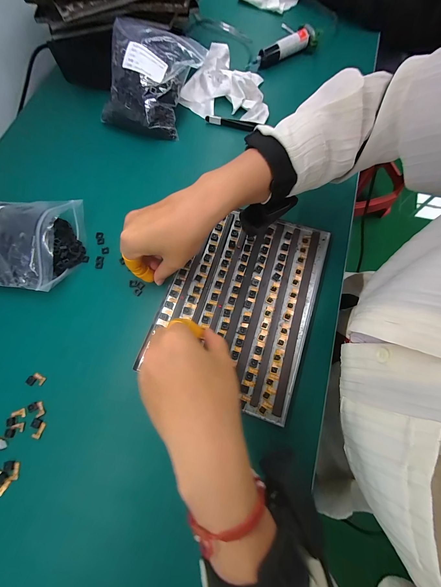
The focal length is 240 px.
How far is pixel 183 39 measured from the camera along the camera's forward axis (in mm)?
372

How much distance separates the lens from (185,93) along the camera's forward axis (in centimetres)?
41.9

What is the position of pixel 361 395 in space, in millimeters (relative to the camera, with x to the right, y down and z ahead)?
(125, 91, 211)

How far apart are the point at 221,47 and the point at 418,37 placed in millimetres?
488

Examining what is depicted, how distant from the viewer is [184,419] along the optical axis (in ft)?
0.542

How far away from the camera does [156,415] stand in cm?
17.5

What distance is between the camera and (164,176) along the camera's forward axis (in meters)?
0.431

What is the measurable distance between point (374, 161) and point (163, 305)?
281mm

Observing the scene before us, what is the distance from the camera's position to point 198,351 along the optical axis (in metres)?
0.186

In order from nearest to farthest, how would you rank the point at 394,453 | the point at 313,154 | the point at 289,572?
the point at 289,572 < the point at 394,453 < the point at 313,154

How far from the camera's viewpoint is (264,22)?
50.3cm

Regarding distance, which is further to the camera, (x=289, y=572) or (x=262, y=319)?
(x=262, y=319)

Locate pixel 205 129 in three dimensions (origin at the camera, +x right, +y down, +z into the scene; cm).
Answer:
(-2.5, -27.8, 40.3)

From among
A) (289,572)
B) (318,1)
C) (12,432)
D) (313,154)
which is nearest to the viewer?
(289,572)

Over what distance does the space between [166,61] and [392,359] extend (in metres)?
0.499

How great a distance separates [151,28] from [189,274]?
0.390 metres

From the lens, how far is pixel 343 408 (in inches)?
9.11

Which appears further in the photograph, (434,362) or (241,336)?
(241,336)

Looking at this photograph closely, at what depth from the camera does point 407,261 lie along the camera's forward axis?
23.5cm

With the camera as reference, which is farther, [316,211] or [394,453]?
[316,211]

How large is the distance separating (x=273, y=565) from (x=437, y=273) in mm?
216

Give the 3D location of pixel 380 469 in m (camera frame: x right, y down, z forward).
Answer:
(0.115, 0.127, 0.172)

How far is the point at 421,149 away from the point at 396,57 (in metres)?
0.648
